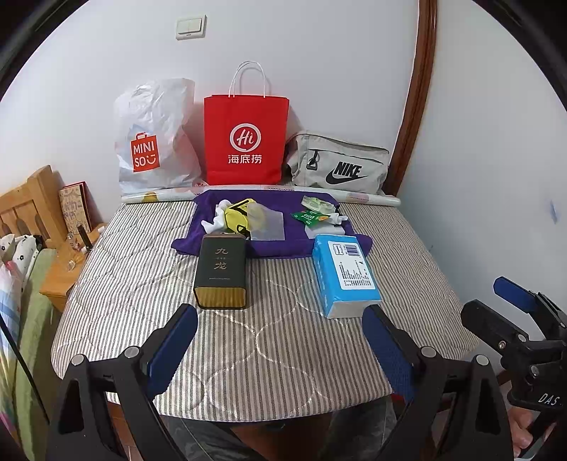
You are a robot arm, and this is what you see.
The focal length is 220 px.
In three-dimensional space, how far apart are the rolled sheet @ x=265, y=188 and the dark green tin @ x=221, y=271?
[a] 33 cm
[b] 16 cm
a
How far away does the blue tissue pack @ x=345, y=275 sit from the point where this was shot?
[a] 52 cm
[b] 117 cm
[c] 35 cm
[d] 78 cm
c
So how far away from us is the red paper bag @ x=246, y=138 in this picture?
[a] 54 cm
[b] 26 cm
a
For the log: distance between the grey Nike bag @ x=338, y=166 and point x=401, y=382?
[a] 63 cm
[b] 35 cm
a
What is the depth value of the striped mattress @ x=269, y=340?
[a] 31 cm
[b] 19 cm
a
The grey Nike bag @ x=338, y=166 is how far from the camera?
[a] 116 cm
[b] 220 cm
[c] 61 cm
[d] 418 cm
c
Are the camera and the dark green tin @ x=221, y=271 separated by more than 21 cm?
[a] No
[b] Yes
b
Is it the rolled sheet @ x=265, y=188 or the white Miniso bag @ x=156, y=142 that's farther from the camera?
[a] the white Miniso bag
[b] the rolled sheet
b
